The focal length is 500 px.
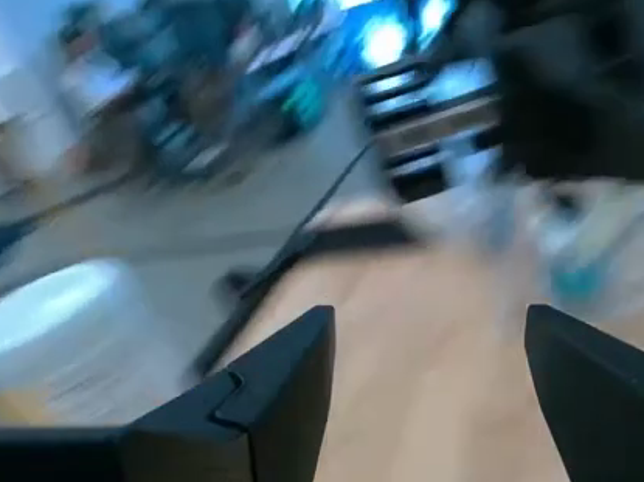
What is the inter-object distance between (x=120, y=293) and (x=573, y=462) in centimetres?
32.7

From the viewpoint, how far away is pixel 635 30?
170mm

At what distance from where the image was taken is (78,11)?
451.5cm

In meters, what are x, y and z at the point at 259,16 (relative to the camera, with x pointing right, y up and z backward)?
(-0.533, 1.986, -4.487)

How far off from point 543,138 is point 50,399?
32.2 centimetres

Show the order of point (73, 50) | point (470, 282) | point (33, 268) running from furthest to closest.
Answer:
point (73, 50), point (33, 268), point (470, 282)

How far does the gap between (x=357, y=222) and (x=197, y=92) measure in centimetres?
430.5

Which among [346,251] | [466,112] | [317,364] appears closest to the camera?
[317,364]

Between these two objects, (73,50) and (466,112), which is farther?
(73,50)

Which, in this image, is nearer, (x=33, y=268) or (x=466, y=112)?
(x=466, y=112)

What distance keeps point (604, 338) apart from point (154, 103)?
199.14 inches

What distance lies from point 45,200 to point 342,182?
307.2 centimetres

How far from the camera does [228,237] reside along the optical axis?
3364mm

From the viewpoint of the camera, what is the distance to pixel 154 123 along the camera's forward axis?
480.6cm

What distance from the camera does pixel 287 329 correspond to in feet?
0.309

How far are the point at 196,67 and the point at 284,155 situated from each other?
1103mm

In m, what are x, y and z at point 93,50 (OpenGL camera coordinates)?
(-1.959, 1.659, -4.572)

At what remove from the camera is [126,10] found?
4.492m

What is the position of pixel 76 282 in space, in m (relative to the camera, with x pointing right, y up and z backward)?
(-0.170, -0.029, -0.374)

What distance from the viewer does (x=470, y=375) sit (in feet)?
1.441

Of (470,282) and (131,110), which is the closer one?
(470,282)

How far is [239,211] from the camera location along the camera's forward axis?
12.223 ft

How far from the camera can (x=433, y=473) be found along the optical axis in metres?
0.371
